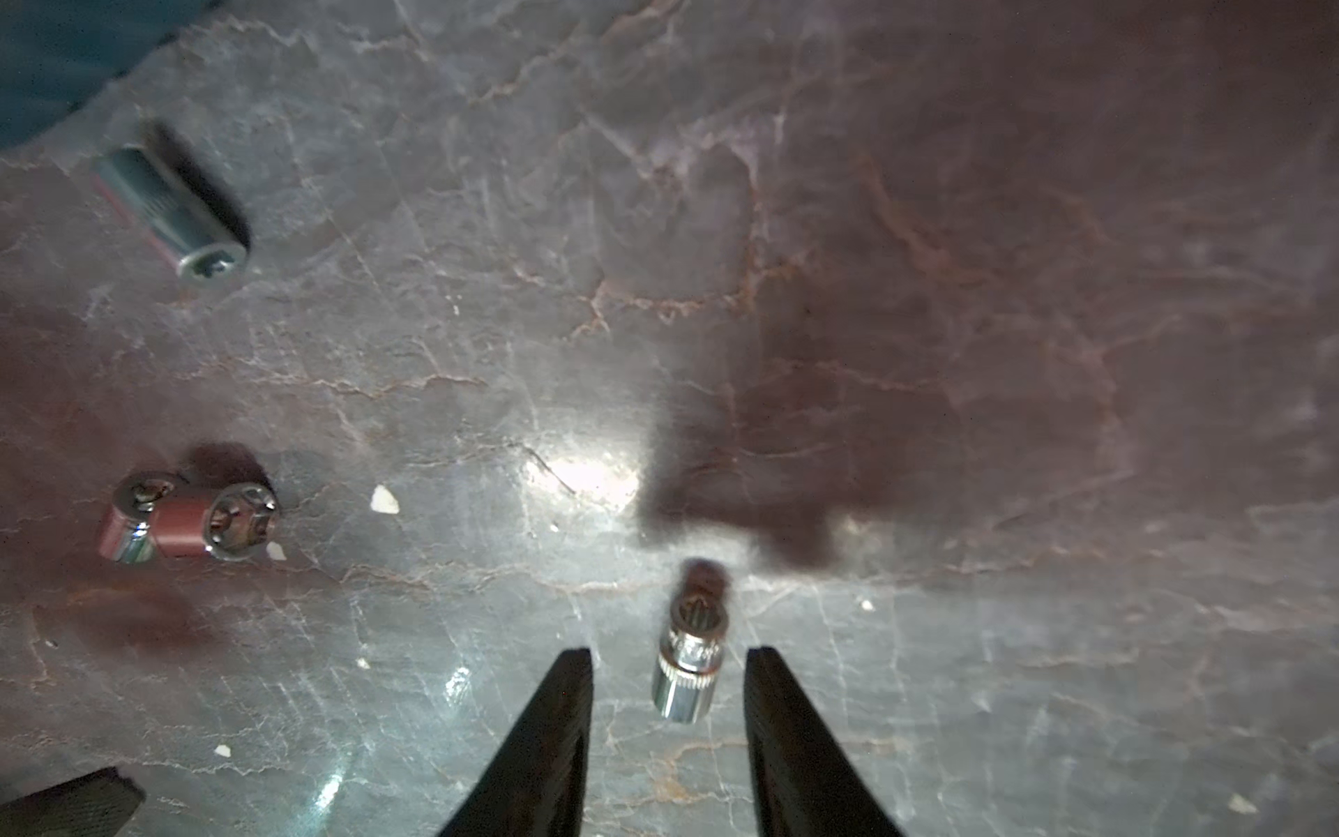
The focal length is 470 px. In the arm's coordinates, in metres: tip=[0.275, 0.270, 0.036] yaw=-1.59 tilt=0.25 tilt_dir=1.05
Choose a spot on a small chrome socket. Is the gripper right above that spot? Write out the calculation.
Small chrome socket: pixel (686, 670)
Going straight down, the gripper lands at: (677, 622)
Offset right in the image: about 0.003 m
Offset up in the image: about -0.009 m
Image right, in the arm's axes = (cos(yaw), sin(yaw)) = (cos(-1.59), sin(-1.59)) = (-0.019, -1.000)
Image up, in the arm's axes = (-sin(yaw), cos(yaw)) = (1.000, -0.019)
Move = offset right * image right + offset up * image up = 0.003 * (-0.019, -1.000) + (-0.009) * (1.000, -0.019) = (-0.009, -0.003) m
Target = tip + move = (0.275, 0.270) + (-0.009, -0.003) = (0.266, 0.267) m
Distance to move = sqrt((-0.009)^2 + (-0.003)^2) = 0.009 m
Lined up (within 0.02 m)? 0.009 < 0.02, so yes
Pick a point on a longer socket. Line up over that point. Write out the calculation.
Longer socket: pixel (174, 210)
Going straight down, the gripper lands at: (677, 622)
Offset right in the image: about -0.110 m
Offset up in the image: about 0.083 m
Image right, in the arm's axes = (cos(yaw), sin(yaw)) = (cos(-1.59), sin(-1.59)) = (-0.019, -1.000)
Image up, in the arm's axes = (-sin(yaw), cos(yaw)) = (1.000, -0.019)
Move = offset right * image right + offset up * image up = -0.110 * (-0.019, -1.000) + 0.083 * (1.000, -0.019) = (0.085, 0.108) m
Target = tip + move = (0.275, 0.270) + (0.085, 0.108) = (0.360, 0.378) m
Distance to move = sqrt(0.085^2 + 0.108^2) = 0.137 m
Lined up before the move (within 0.02 m)? 0.137 >= 0.02, so no
